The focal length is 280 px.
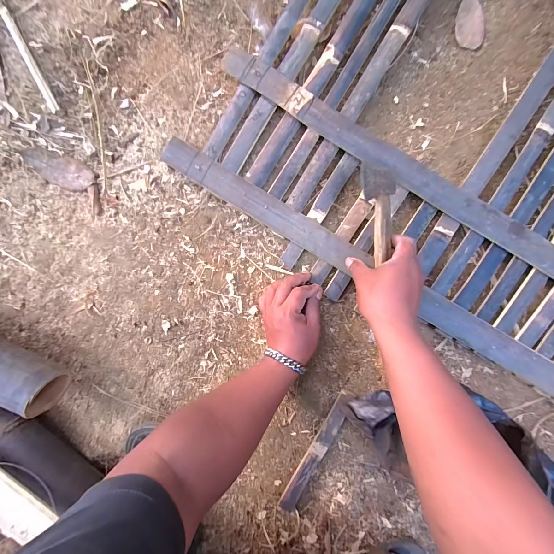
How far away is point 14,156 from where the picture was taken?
1.520 feet

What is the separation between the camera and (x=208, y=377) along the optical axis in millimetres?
465

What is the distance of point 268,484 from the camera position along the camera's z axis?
453 millimetres

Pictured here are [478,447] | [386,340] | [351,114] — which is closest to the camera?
[478,447]

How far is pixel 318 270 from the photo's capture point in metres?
0.45

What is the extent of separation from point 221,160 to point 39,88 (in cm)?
32.0

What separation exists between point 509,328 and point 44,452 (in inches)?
28.93

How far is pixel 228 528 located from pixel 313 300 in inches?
15.27

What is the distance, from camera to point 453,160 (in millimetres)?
456

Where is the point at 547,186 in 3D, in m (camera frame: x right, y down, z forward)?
(0.408, -0.136, 0.425)

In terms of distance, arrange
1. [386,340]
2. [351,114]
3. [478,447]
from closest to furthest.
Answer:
[478,447] < [386,340] < [351,114]

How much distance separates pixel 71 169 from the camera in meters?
0.46

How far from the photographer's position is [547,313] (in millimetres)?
429

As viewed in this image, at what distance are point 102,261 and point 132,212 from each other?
94 millimetres

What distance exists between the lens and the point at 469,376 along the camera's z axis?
0.46 m

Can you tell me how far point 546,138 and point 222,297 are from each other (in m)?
0.55

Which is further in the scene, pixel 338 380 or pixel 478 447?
pixel 338 380

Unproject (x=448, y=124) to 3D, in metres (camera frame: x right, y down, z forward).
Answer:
(0.277, -0.247, 0.457)

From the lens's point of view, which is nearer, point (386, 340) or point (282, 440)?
point (386, 340)

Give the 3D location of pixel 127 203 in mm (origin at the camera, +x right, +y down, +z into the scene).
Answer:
(-244, -120, 463)

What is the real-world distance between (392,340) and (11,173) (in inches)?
24.88

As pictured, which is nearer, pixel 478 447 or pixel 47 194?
pixel 478 447

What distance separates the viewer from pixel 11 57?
1.530 ft
